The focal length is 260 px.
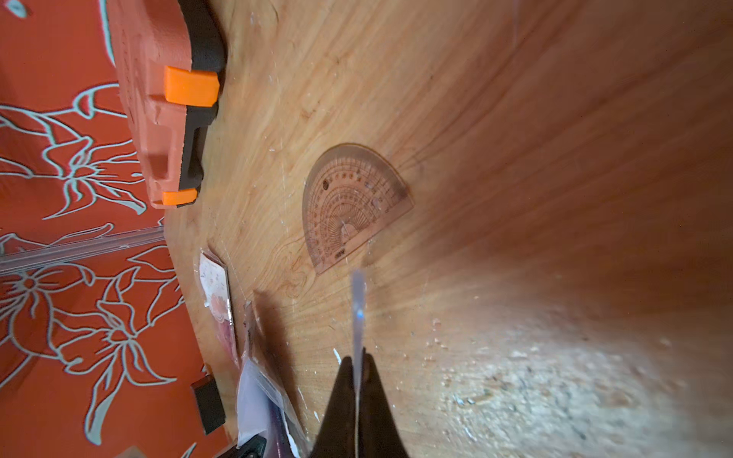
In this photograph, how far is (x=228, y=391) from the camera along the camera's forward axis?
52.7 centimetres

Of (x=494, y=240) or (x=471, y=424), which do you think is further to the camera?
(x=471, y=424)

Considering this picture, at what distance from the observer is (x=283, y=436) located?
0.915 feet

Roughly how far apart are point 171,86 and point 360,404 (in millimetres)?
259

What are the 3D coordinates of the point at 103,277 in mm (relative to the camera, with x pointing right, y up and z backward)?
(-706, -141, -710)

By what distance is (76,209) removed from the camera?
0.58m

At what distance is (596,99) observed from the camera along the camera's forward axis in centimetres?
6.9

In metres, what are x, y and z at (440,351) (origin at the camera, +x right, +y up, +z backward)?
(0.039, -0.057, -0.122)

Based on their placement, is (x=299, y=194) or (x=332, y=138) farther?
(x=299, y=194)

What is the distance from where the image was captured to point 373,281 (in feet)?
0.48

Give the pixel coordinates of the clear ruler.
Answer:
[358,302]

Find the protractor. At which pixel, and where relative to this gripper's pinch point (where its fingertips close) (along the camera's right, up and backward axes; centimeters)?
(352, 205), offset (-0.4, 6.0, -5.1)

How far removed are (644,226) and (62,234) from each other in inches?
39.13

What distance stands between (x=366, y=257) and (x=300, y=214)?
0.224 ft

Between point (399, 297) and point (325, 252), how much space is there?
62 mm

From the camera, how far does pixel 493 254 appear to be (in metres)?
0.10

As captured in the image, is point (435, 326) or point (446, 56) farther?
point (435, 326)

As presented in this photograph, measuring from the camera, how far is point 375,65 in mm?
117

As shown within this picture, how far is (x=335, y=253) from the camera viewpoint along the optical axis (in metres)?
0.17
